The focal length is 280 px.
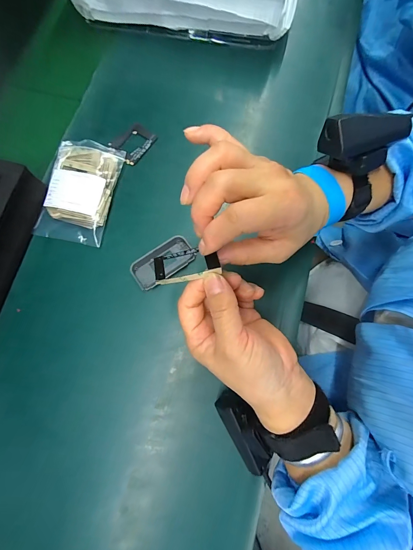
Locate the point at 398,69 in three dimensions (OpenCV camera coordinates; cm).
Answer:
(35.7, -38.3, 51.2)

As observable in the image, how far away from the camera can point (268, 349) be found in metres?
0.211

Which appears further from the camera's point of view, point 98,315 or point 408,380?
point 98,315

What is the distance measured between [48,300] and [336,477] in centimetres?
32.4

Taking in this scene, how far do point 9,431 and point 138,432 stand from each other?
0.133m

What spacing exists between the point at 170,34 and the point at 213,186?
0.385 meters

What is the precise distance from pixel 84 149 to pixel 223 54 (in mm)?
270

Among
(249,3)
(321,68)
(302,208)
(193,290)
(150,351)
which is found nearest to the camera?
(302,208)

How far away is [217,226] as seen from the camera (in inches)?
7.69

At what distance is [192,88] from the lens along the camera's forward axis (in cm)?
41.9

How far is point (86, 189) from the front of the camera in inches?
13.21

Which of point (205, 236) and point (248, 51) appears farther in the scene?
point (248, 51)

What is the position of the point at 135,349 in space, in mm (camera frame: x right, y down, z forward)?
(-81, 85, 312)

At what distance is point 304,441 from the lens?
0.217m

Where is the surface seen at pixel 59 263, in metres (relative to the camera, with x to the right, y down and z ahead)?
(-0.175, -0.013, 0.329)

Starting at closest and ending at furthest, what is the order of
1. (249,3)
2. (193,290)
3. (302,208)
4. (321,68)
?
(302,208) < (193,290) < (249,3) < (321,68)

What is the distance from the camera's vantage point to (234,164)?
20.0 cm

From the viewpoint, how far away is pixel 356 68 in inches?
23.04

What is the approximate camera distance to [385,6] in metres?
0.536

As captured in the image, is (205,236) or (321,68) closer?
(205,236)

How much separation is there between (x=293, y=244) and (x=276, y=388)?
115 mm

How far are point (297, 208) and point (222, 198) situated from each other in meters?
0.054

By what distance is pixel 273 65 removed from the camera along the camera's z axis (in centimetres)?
41.9
